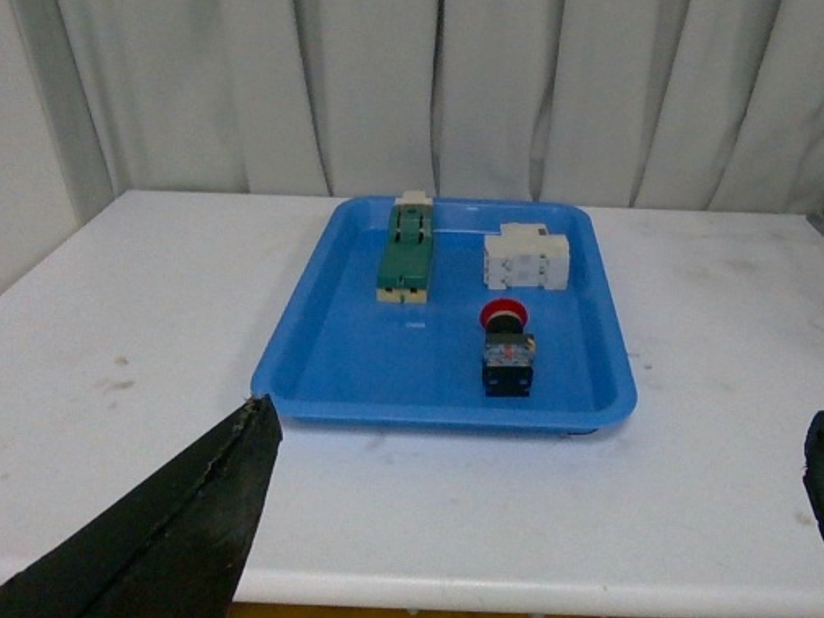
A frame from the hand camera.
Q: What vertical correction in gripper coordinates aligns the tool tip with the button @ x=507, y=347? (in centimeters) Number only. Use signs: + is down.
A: 22.1
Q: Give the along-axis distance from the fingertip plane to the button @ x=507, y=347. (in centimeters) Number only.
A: 30.9
